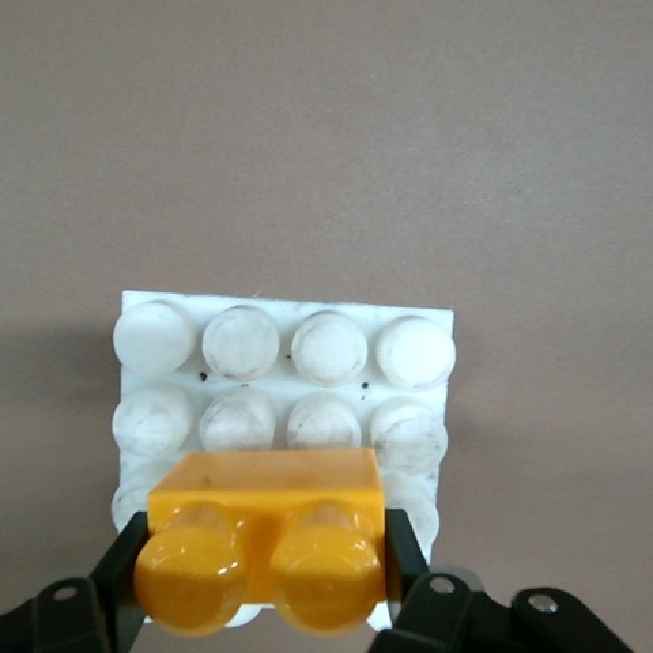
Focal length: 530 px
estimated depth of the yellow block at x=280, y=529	13.5 centimeters.
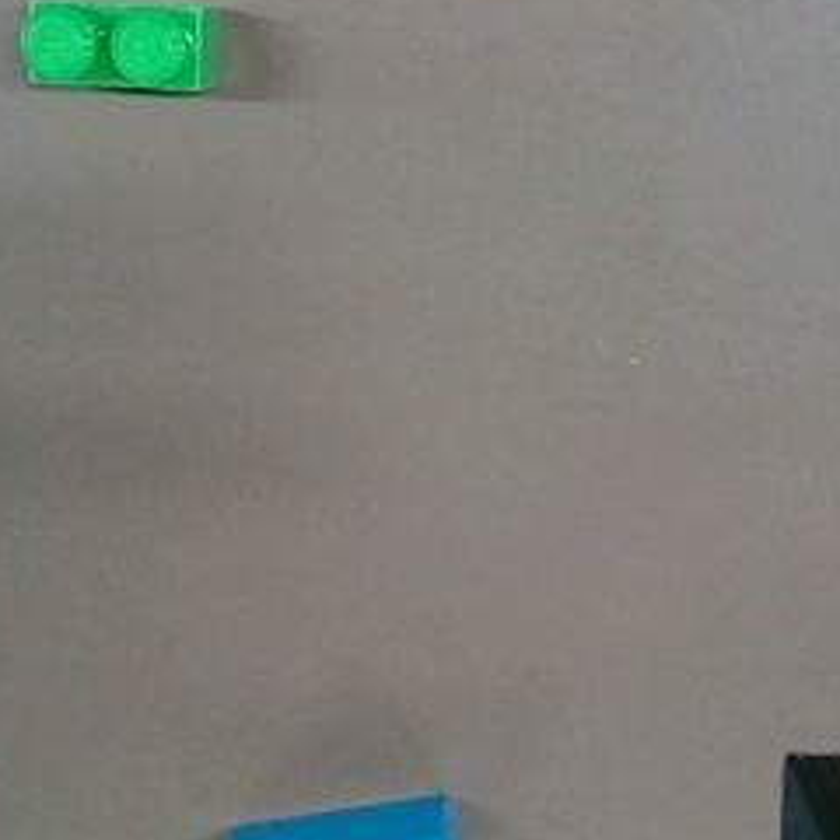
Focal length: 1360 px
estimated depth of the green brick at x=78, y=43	48.1 centimeters.
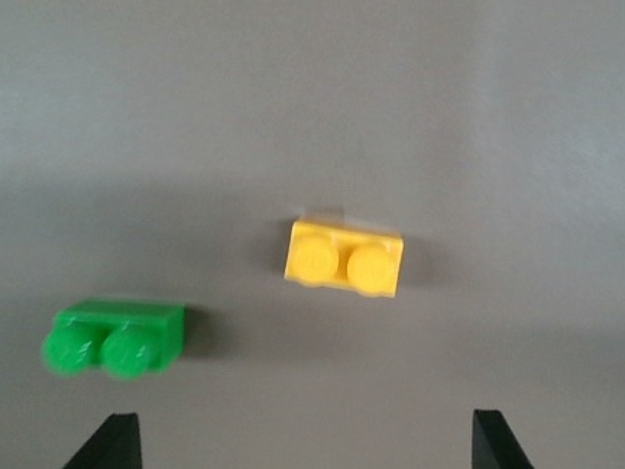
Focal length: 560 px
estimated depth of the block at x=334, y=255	30.1 centimeters.
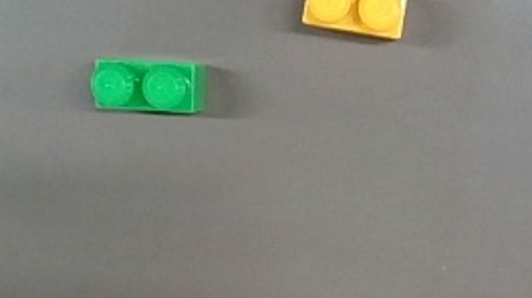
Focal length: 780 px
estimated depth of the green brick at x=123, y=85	48.1 centimeters.
